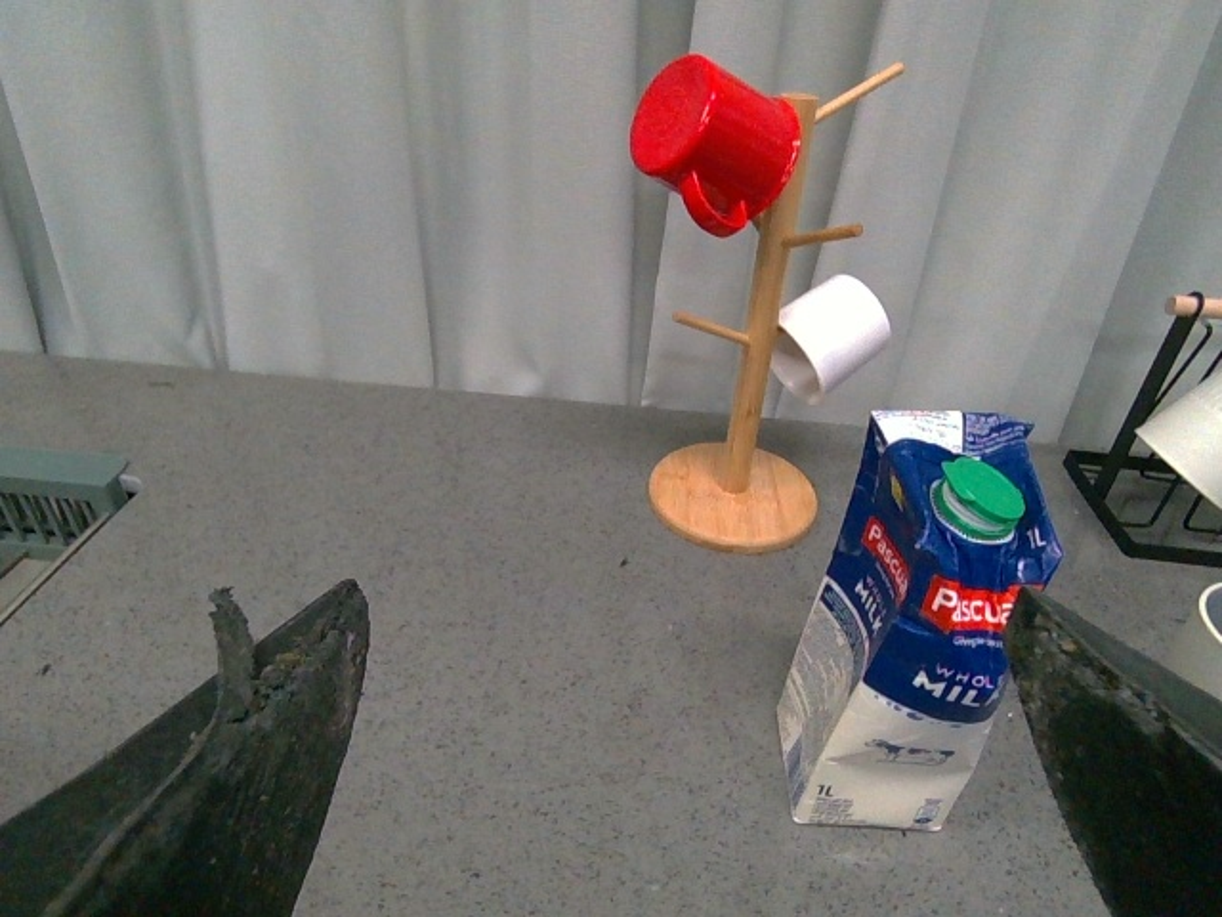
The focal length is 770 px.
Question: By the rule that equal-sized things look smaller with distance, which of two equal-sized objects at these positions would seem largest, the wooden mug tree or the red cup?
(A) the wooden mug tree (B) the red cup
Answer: (B) the red cup

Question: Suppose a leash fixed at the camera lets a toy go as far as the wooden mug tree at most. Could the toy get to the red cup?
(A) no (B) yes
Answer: (B) yes

